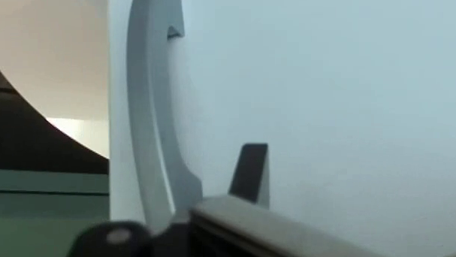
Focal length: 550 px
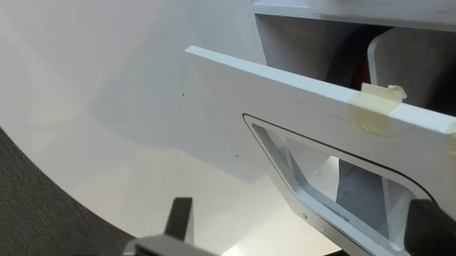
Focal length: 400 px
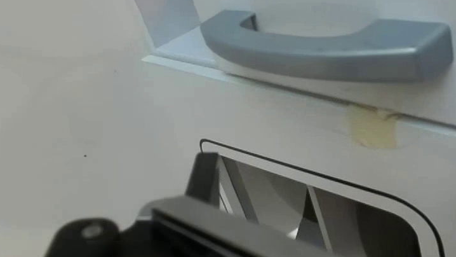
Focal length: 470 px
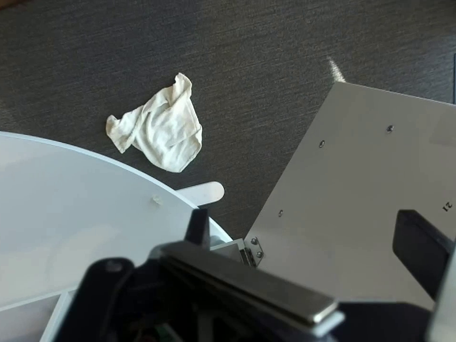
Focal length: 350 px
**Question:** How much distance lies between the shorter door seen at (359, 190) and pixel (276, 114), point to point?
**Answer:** The actual distance between the shorter door seen at (359, 190) and pixel (276, 114) is close to 103.1 centimeters.

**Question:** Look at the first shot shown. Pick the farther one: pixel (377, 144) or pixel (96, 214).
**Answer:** Seen from the camera, of pixel (377, 144) and pixel (96, 214) the further one is pixel (96, 214).

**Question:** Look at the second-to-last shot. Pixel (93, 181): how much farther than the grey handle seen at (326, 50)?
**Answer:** The range offset of pixel (93, 181) beyond the grey handle seen at (326, 50) is 27.5 centimeters.

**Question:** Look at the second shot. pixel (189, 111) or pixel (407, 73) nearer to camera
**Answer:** Of pixel (407, 73) and pixel (189, 111), the one nearer the lens is pixel (407, 73).

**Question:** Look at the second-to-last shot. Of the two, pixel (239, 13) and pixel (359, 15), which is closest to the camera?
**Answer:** Of pixel (239, 13) and pixel (359, 15), the camera is closer to pixel (359, 15).

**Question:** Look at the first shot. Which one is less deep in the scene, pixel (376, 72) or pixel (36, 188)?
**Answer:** Of pixel (376, 72) and pixel (36, 188), the shallower in depth is pixel (376, 72).

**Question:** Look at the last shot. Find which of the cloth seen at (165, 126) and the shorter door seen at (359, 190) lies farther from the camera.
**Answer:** Comparing the cloth seen at (165, 126) with the shorter door seen at (359, 190), the object at greater depth is the cloth.

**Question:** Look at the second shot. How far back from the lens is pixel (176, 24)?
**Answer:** Along the camera's viewing axis, pixel (176, 24) is 43.0 centimeters out.

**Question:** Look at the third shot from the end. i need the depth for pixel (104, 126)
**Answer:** Pixel (104, 126) is at a depth of 42.5 centimeters.

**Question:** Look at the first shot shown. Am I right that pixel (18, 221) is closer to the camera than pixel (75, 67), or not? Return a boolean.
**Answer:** False

